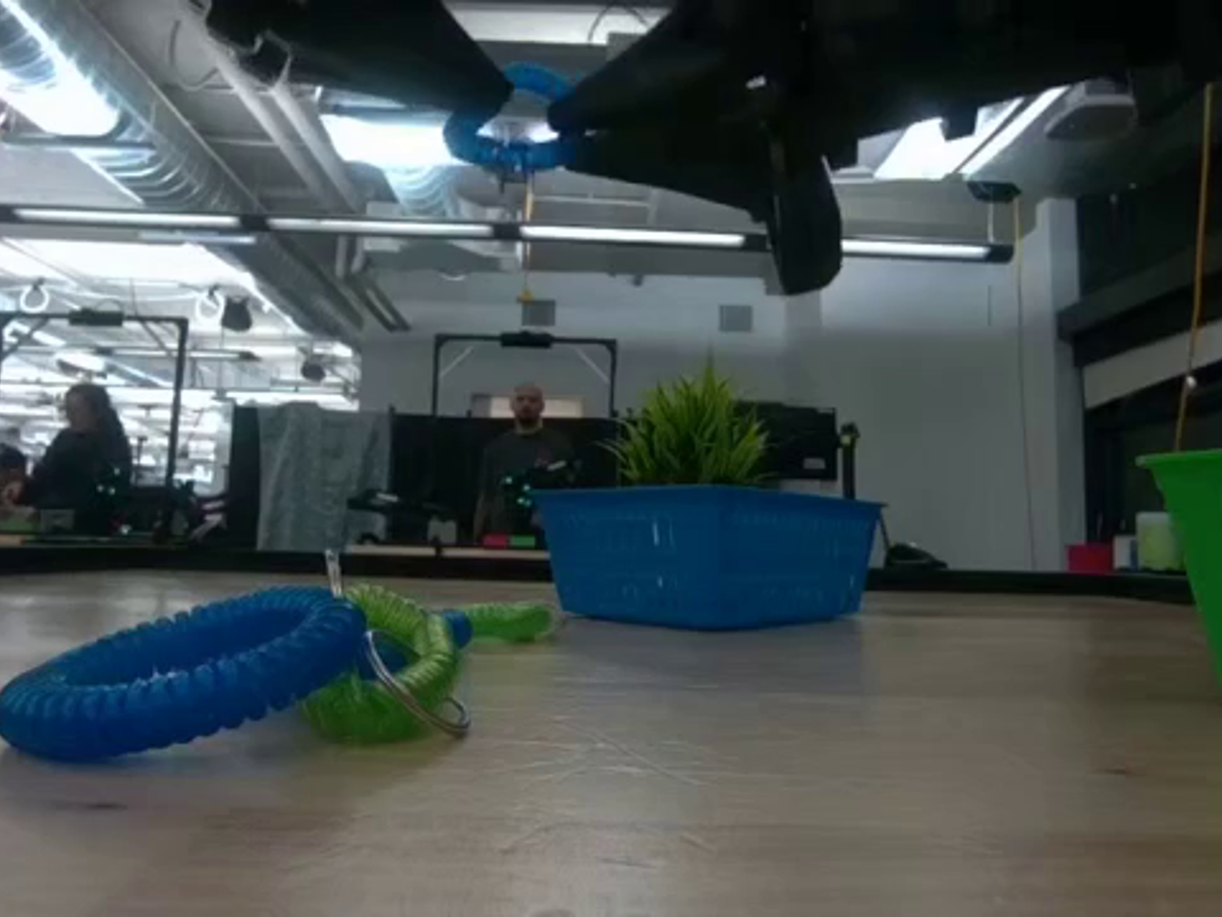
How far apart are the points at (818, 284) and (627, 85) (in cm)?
12.2
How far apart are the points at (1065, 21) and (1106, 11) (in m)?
0.012
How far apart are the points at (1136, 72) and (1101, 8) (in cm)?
4.1
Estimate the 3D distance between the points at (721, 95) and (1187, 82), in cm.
14.6
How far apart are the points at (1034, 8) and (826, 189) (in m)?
0.096
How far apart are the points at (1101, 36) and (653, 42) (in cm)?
14.4
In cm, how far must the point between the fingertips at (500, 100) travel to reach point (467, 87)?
1.9
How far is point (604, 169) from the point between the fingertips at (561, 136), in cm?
2.0
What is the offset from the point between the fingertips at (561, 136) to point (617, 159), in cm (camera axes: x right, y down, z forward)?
2.1, 0.9, -0.1
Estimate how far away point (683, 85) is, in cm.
27.4
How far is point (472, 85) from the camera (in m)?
0.299
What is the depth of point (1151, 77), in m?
0.280
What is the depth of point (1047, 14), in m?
0.262
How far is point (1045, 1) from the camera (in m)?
0.260
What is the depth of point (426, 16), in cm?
28.2
